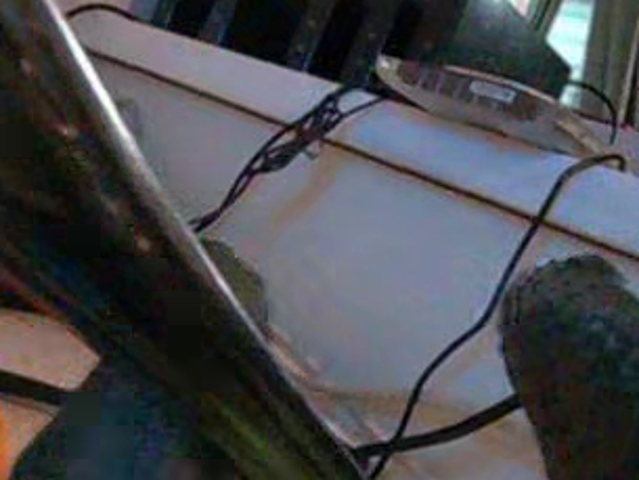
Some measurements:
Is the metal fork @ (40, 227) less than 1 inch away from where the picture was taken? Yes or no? No
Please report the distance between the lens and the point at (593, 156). The depth is 43.9 centimeters.
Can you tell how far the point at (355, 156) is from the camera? It's roughly 54.7 centimeters from the lens.
